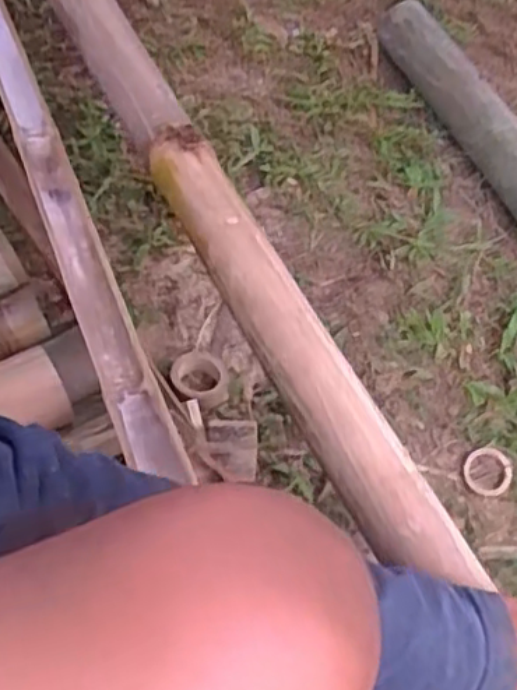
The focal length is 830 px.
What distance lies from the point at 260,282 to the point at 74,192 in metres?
0.21

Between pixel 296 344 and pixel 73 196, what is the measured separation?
277mm

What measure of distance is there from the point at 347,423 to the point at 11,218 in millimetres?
477

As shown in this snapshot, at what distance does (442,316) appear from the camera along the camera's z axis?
81.9 cm

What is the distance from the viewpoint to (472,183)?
2.984 feet

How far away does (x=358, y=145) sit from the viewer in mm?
926

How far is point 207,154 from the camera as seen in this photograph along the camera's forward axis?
707 millimetres

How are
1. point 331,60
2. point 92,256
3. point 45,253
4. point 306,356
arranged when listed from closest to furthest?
point 306,356 < point 92,256 < point 45,253 < point 331,60

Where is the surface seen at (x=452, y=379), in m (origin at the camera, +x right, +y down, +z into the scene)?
(0.187, 0.033, 0.797)

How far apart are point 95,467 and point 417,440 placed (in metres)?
0.46

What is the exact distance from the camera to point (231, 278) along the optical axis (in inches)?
25.84

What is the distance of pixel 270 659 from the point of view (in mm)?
257

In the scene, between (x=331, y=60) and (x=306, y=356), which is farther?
(x=331, y=60)

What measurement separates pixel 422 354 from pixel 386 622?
423mm

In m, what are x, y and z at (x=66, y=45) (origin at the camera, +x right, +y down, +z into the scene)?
(-0.220, -0.344, 0.956)

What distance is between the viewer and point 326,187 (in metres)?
0.90

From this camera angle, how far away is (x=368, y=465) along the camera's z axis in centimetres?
54.5

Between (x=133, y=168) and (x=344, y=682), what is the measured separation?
28.31 inches

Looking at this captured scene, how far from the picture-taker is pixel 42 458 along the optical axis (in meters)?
0.35

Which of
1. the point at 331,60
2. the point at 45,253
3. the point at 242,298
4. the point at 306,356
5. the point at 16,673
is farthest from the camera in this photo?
the point at 331,60

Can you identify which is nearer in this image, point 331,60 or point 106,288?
point 106,288

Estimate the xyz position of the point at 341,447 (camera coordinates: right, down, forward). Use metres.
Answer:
(0.056, 0.068, 0.556)

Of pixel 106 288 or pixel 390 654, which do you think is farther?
pixel 106 288
